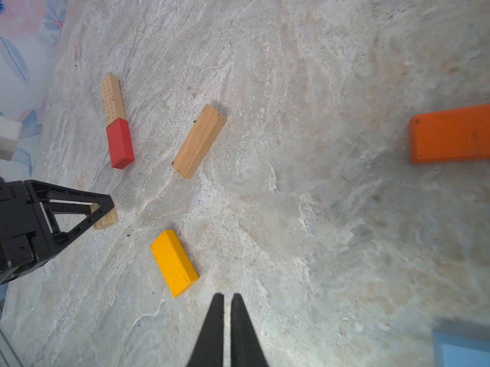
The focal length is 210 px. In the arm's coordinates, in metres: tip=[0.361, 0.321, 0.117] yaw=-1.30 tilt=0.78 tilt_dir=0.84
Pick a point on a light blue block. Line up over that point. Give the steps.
Light blue block: at (462, 355)
Where the gripper would land: (286, 267)
Offset right in the picture ≈ 0.102 m
Offset up in the picture ≈ -0.035 m
Picture right, in the arm's axes = (cos(yaw), sin(yaw)) = (cos(-1.30), sin(-1.30)) = (0.267, -0.964)
Picture up, in the arm's axes = (-sin(yaw), cos(yaw)) = (0.964, 0.267)
Move = offset right × picture right + offset up × picture up = 0.102 × (0.267, -0.964) + (-0.035) × (0.964, 0.267) = (-0.007, -0.108) m
Goal = tip + move = (0.361, 0.321) + (-0.007, -0.108) = (0.354, 0.213) m
Length of the move = √((-0.007)² + (-0.108)²) = 0.108 m
Lined up already (within 0.02 m)? 0.108 ≥ 0.02, so no
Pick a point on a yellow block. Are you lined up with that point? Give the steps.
Yellow block: at (180, 276)
Where the gripper would land: (286, 267)
Offset right in the picture ≈ -0.105 m
Offset up in the picture ≈ -0.015 m
Picture right, in the arm's axes = (cos(yaw), sin(yaw)) = (cos(-1.30), sin(-1.30)) = (0.267, -0.964)
Picture up, in the arm's axes = (-sin(yaw), cos(yaw)) = (0.964, 0.267)
Move = offset right × picture right + offset up × picture up = -0.105 × (0.267, -0.964) + (-0.015) × (0.964, 0.267) = (-0.042, 0.097) m
Goal = tip + move = (0.361, 0.321) + (-0.042, 0.097) = (0.319, 0.418) m
Length of the move = √((-0.042)² + 0.097²) = 0.106 m
Lined up (within 0.02 m)? 0.106 ≥ 0.02, so no
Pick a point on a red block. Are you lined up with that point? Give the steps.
Red block: at (118, 129)
Where the gripper would land: (286, 267)
Offset right in the picture ≈ -0.219 m
Offset up in the picture ≈ 0.154 m
Picture right, in the arm's axes = (cos(yaw), sin(yaw)) = (cos(-1.30), sin(-1.30)) = (0.267, -0.964)
Picture up, in the arm's axes = (-sin(yaw), cos(yaw)) = (0.964, 0.267)
Move = offset right × picture right + offset up × picture up = -0.219 × (0.267, -0.964) + 0.154 × (0.964, 0.267) = (0.090, 0.252) m
Goal = tip + move = (0.361, 0.321) + (0.090, 0.252) = (0.451, 0.573) m
Length of the move = √(0.090² + 0.252²) = 0.268 m
Lined up (within 0.02 m)? 0.268 ≥ 0.02, so no
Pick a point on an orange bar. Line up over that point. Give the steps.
Orange bar: at (441, 137)
Where the gripper would land: (286, 267)
Offset right in the picture ≈ 0.108 m
Offset up in the picture ≈ 0.086 m
Picture right, in the arm's axes = (cos(yaw), sin(yaw)) = (cos(-1.30), sin(-1.30)) = (0.267, -0.964)
Picture up, in the arm's axes = (-sin(yaw), cos(yaw)) = (0.964, 0.267)
Move = offset right × picture right + offset up × picture up = 0.108 × (0.267, -0.964) + 0.086 × (0.964, 0.267) = (0.112, -0.081) m
Goal = tip + move = (0.361, 0.321) + (0.112, -0.081) = (0.473, 0.240) m
Length of the move = √(0.112² + (-0.081)²) = 0.138 m
Lined up already (within 0.02 m)? 0.138 ≥ 0.02, so no
